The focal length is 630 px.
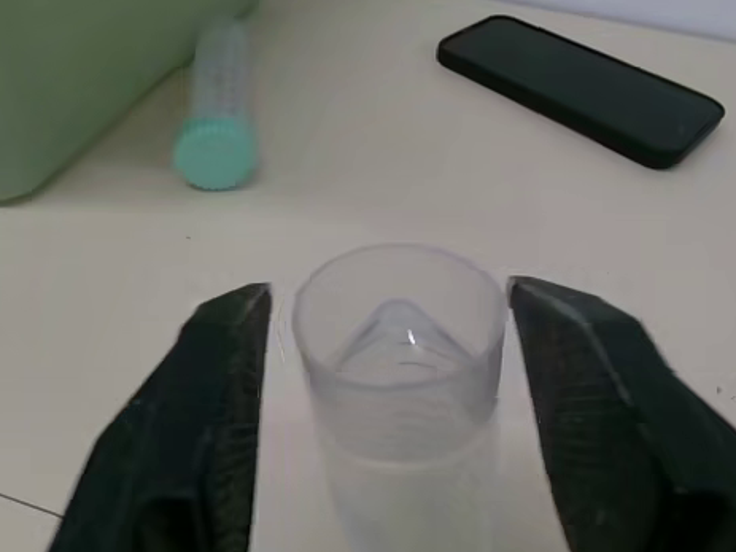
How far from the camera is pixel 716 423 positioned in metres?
0.067

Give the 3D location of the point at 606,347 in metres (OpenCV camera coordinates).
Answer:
(0.027, 0.008, 0.073)

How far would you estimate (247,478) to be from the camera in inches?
2.96

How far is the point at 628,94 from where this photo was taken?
1.191ft

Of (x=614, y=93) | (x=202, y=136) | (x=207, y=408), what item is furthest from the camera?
(x=614, y=93)

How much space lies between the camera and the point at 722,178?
0.328 metres

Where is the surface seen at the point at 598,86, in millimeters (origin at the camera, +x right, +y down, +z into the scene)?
(134, -110, 367)

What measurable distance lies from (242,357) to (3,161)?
0.698ft

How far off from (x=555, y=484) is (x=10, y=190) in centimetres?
24.6

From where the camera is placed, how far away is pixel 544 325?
0.087 meters

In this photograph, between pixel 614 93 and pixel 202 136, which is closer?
pixel 202 136

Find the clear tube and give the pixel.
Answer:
(402,404)

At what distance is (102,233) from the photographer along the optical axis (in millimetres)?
257

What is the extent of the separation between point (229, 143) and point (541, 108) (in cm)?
18.6

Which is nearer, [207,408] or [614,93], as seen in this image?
[207,408]

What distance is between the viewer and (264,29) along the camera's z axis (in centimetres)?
40.2

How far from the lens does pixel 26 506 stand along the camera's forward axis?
0.176 m

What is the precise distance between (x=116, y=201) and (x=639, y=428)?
0.831 ft
